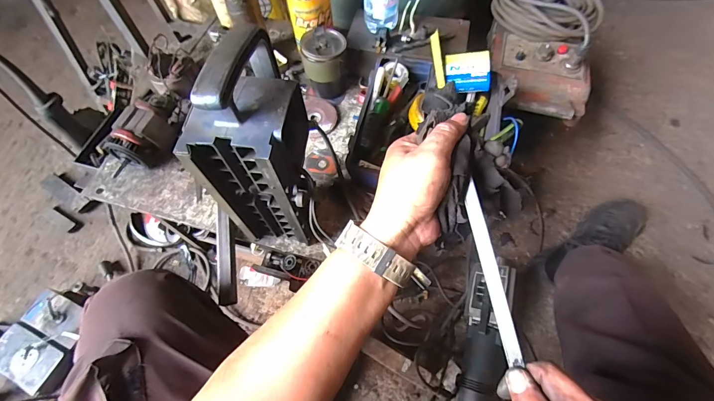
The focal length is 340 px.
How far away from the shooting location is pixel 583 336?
56.4cm

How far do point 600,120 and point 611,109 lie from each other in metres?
0.06

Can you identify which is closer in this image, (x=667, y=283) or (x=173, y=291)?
(x=173, y=291)

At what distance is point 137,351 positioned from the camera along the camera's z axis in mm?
332

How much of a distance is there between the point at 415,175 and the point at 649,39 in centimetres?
135.5

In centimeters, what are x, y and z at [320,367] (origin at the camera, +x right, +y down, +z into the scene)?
(-2.9, 13.3, 27.2)

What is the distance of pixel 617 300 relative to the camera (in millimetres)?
566

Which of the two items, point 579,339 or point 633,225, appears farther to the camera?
point 633,225

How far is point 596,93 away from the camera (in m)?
1.04

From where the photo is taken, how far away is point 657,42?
44.59 inches

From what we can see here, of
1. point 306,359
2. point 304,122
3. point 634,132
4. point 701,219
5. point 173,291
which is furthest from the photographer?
point 634,132

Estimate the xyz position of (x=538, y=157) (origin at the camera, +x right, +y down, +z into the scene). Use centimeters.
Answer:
(51.1, -11.9, 96.1)

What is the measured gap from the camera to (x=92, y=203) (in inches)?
36.34

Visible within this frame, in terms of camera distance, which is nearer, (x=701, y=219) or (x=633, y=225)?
(x=633, y=225)

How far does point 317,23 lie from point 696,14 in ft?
4.61

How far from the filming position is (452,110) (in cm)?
31.9

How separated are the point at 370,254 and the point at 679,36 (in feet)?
4.91

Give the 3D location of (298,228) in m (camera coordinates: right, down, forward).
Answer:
(-0.084, 0.041, 0.499)

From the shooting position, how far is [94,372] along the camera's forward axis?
309mm

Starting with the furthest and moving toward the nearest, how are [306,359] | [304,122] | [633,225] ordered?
1. [633,225]
2. [304,122]
3. [306,359]

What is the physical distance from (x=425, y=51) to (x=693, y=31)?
1155 mm

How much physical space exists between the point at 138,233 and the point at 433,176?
35.06 inches

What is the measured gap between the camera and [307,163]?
2.111ft
